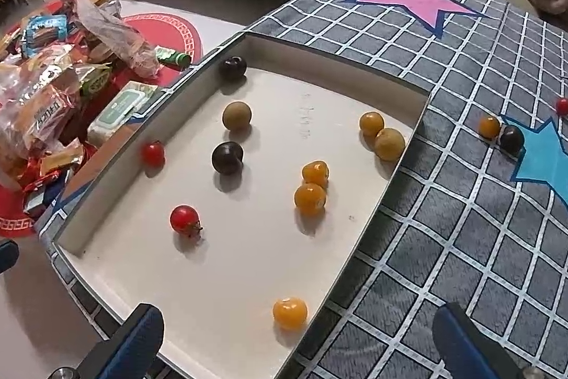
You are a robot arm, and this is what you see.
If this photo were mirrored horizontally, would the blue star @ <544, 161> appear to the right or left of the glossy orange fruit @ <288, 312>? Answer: left
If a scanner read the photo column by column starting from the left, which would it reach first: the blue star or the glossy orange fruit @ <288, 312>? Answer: the glossy orange fruit
